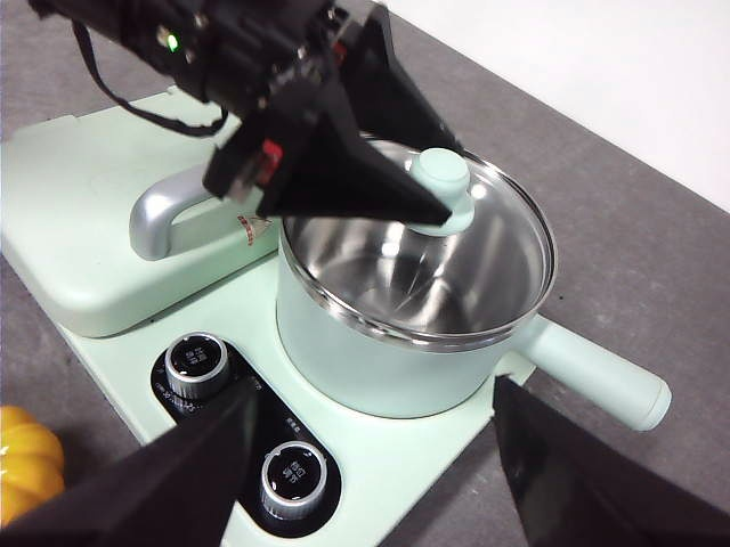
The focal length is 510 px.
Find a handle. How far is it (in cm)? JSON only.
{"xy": [630, 392], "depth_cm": 27.7}
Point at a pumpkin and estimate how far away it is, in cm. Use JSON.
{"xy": [31, 452], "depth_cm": 26.6}
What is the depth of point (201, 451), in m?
0.09
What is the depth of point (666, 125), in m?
0.63
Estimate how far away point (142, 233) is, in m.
0.30
